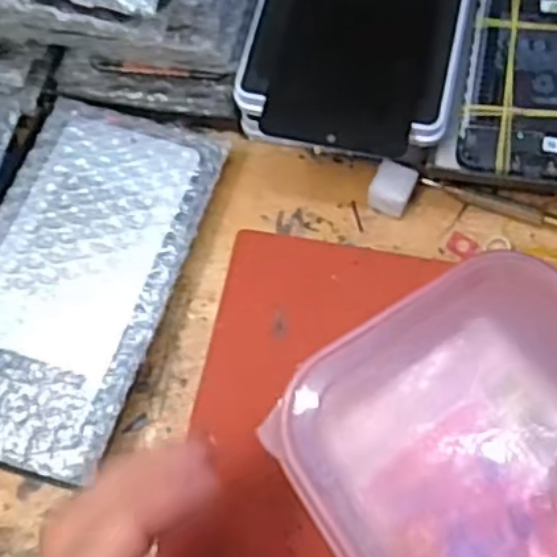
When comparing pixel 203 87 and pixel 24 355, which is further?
pixel 203 87

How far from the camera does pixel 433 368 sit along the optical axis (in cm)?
30.8

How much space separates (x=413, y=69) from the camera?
1.125 feet

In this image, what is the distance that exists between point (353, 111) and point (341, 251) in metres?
0.070

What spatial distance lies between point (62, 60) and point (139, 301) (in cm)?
13.4

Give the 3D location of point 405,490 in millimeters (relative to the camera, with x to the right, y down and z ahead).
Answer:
(50, 81, 303)

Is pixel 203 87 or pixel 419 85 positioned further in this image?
pixel 203 87

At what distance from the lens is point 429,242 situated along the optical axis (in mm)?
373

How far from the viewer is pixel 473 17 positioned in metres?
0.358

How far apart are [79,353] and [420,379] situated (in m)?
0.147

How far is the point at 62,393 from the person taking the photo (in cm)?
34.2

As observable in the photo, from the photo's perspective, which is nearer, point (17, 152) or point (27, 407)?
point (27, 407)

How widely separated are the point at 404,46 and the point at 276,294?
0.132 m

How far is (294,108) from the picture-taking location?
1.121 feet

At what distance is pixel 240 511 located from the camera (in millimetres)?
337

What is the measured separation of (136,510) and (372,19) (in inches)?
10.07

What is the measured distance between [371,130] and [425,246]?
0.231 feet

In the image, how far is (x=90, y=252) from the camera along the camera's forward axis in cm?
36.1

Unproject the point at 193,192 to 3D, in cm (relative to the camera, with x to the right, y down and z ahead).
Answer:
(-3.9, -4.2, 37.0)

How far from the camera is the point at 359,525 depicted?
302mm

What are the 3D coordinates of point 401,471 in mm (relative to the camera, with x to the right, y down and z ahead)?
(49, 75, 304)
